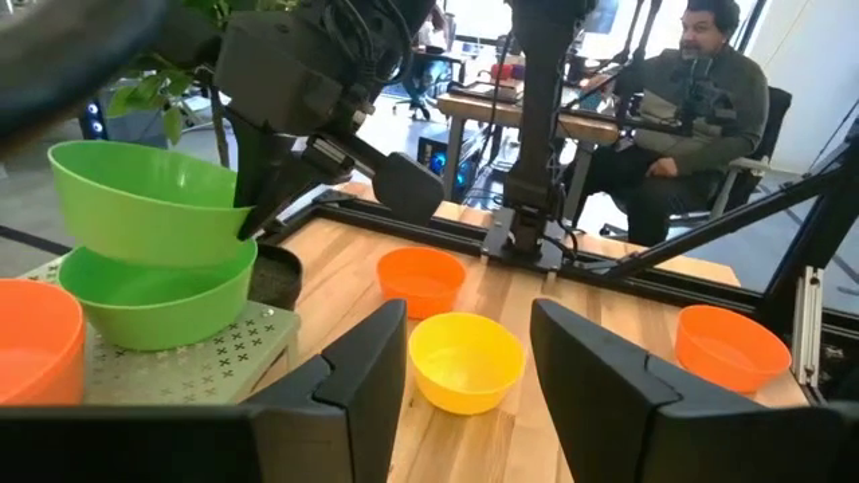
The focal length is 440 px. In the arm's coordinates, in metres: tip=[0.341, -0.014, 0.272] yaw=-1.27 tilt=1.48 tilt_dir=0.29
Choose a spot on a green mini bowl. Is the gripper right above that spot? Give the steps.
Green mini bowl: at (150, 213)
Spot straight below the gripper: below the image
Error right in the image: about -0.158 m
Error up in the image: about 0.124 m
Image right, in the arm's axes = (cos(yaw), sin(yaw)) = (cos(-1.27), sin(-1.27)) = (0.296, -0.955)
Image up, in the arm's axes = (-sin(yaw), cos(yaw)) = (0.955, 0.296)
Move = error right * image right + error up * image up = -0.158 * (0.296, -0.955) + 0.124 * (0.955, 0.296) = (0.072, 0.188) m
New position = tip + move = (0.341, -0.014) + (0.072, 0.188) = (0.413, 0.174) m
Distance to move = sqrt(0.072^2 + 0.188^2) = 0.201 m
Lined up (within 0.02 m)? 0.201 >= 0.02, so no
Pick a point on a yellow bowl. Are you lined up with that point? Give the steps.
Yellow bowl: at (466, 353)
Spot straight below the gripper: below the image
Error right in the image: about 0.048 m
Error up in the image: about 0.307 m
Image right, in the arm's axes = (cos(yaw), sin(yaw)) = (cos(-1.27), sin(-1.27)) = (0.296, -0.955)
Image up, in the arm's axes = (-sin(yaw), cos(yaw)) = (0.955, 0.296)
Move = error right * image right + error up * image up = 0.048 * (0.296, -0.955) + 0.307 * (0.955, 0.296) = (0.307, 0.045) m
New position = tip + move = (0.341, -0.014) + (0.307, 0.045) = (0.648, 0.031) m
Distance to move = sqrt(0.307^2 + 0.045^2) = 0.310 m
Lined up (within 0.02 m)? 0.310 >= 0.02, so no
